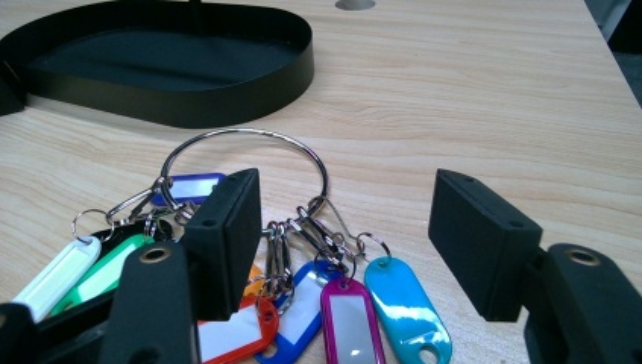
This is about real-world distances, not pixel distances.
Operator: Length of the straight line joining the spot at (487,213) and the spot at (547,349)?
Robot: 2.9 centimetres
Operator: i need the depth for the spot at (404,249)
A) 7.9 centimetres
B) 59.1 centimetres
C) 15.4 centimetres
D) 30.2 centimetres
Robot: C)
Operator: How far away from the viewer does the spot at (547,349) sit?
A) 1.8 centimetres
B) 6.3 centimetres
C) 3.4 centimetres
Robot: B)
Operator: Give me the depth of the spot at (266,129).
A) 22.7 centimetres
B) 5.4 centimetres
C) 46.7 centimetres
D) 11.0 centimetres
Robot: A)
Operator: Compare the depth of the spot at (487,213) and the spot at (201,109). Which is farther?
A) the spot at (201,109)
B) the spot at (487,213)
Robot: A)
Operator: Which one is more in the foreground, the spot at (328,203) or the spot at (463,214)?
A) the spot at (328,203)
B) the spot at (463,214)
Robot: B)
